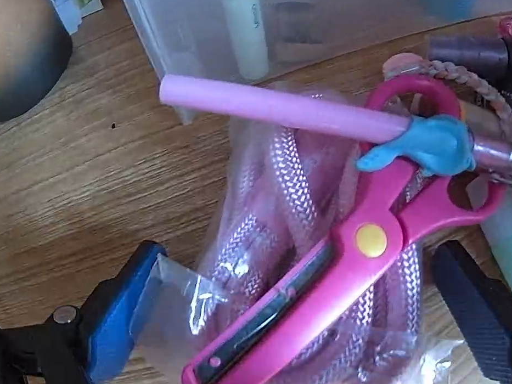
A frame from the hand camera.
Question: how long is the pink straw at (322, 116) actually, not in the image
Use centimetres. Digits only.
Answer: 7.0

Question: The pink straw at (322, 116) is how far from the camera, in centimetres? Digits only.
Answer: 9.2

